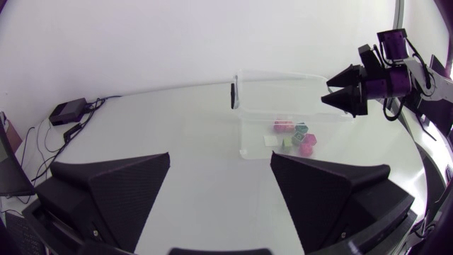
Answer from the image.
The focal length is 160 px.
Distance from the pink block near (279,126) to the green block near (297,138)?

69 mm

